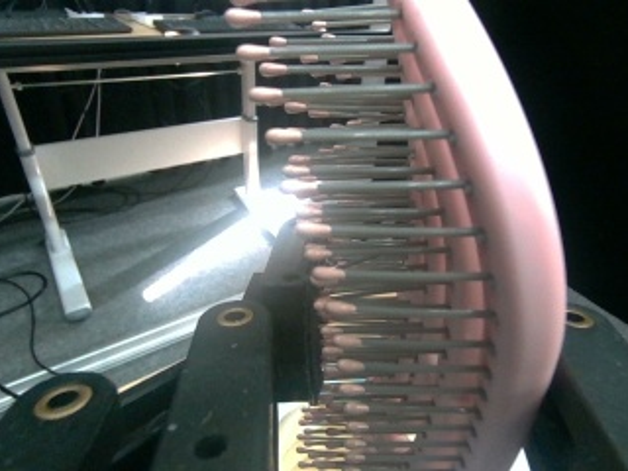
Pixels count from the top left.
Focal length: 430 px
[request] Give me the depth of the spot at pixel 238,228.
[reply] 1.77 m
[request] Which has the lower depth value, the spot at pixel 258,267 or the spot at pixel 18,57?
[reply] the spot at pixel 18,57
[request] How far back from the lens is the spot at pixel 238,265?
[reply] 1.57 m
